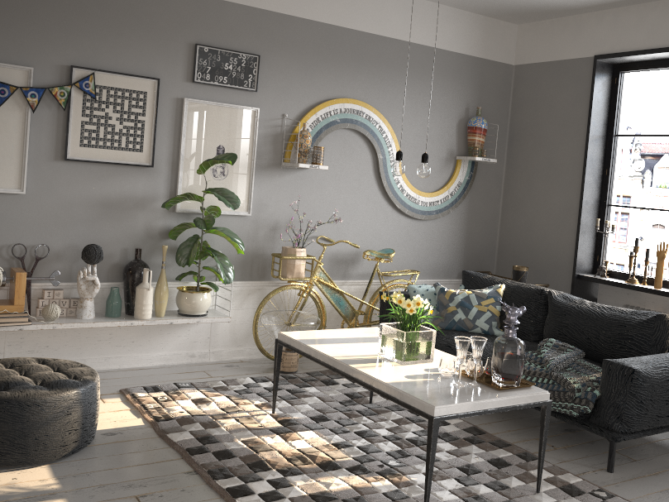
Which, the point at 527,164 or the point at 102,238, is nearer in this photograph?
the point at 102,238

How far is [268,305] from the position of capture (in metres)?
5.48

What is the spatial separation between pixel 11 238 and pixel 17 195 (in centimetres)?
27

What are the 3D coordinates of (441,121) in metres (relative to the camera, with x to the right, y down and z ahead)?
(0.94, -1.14, 6.36)

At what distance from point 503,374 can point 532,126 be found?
3.64m

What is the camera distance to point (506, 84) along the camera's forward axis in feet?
22.0

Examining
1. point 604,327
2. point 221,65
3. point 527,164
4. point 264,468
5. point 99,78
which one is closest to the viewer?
point 264,468

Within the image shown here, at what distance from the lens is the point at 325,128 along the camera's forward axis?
5.71 meters

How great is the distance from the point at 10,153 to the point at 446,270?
12.2ft

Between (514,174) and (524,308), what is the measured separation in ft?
11.3

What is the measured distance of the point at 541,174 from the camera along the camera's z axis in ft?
21.1

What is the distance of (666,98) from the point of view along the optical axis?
1535 inches

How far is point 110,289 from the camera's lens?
5048 millimetres

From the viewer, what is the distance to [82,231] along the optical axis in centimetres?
490

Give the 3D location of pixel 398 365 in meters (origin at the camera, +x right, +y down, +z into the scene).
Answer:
(0.33, 0.58, 3.75)

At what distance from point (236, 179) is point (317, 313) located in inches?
47.5

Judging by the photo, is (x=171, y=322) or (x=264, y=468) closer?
(x=264, y=468)

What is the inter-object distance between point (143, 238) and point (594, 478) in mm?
3229

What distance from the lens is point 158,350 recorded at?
5.28 meters

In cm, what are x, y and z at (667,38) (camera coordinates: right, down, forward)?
(253, -161, 537)

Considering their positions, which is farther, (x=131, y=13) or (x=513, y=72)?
(x=513, y=72)

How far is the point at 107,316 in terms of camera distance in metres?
4.89

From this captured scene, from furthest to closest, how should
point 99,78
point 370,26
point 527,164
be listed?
1. point 527,164
2. point 370,26
3. point 99,78
